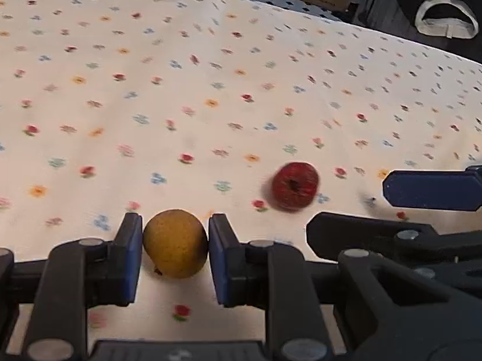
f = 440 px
Taking the small brown-yellow fruit @ (x=174, y=235) as the fixed target, in which direction, right or left, must the red fruit @ (x=293, y=188) travel within the frame?
=> Left.
Do you think the red fruit @ (x=293, y=188) is too wide for the gripper fingers if they open to 1 centimetre?
=> Yes.
